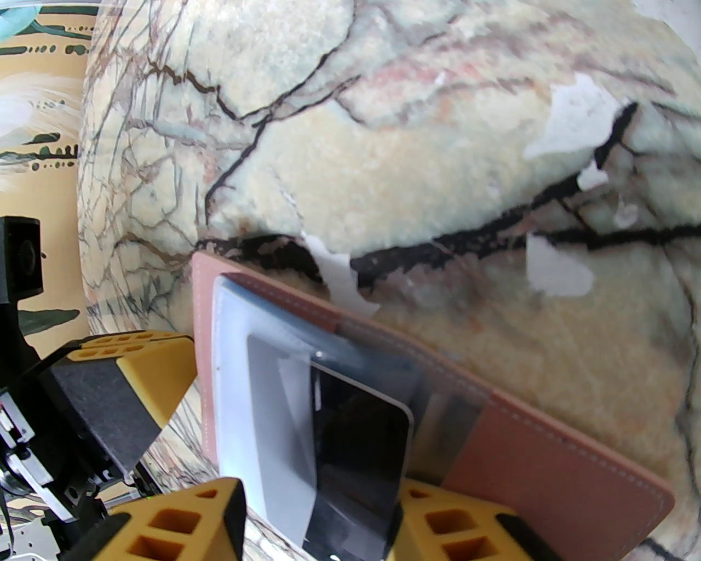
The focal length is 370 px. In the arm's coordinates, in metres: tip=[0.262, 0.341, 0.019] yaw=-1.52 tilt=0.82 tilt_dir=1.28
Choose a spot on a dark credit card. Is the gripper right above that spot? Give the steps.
Dark credit card: pixel (355, 439)
Spot straight below the gripper: (327, 465)
Error right in the image ≈ 0.008 m
Error up in the image ≈ 0.014 m
Image right, in the arm's axes = (cos(yaw), sin(yaw)) = (cos(-1.52), sin(-1.52)) = (0.051, -0.999)
Image up, in the arm's axes = (-sin(yaw), cos(yaw)) = (0.999, 0.051)
Move = error right * image right + error up * image up = 0.008 * (0.051, -0.999) + 0.014 * (0.999, 0.051) = (0.014, -0.007) m
Target = tip + move = (0.262, 0.341) + (0.014, -0.007) = (0.276, 0.334) m
Distance to move = sqrt(0.014^2 + (-0.007)^2) = 0.016 m
Lined up (within 0.02 m)? 0.016 < 0.02, so yes
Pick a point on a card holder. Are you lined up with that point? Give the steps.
Card holder: pixel (548, 459)
Spot straight below the gripper: (327, 465)
Error right in the image ≈ 0.052 m
Error up in the image ≈ 0.017 m
Image right, in the arm's axes = (cos(yaw), sin(yaw)) = (cos(-1.52), sin(-1.52)) = (0.051, -0.999)
Image up, in the arm's axes = (-sin(yaw), cos(yaw)) = (0.999, 0.051)
Move = error right * image right + error up * image up = 0.052 * (0.051, -0.999) + 0.017 * (0.999, 0.051) = (0.020, -0.051) m
Target = tip + move = (0.262, 0.341) + (0.020, -0.051) = (0.282, 0.290) m
Distance to move = sqrt(0.020^2 + (-0.051)^2) = 0.055 m
Lined up (within 0.02 m)? 0.055 >= 0.02, so no
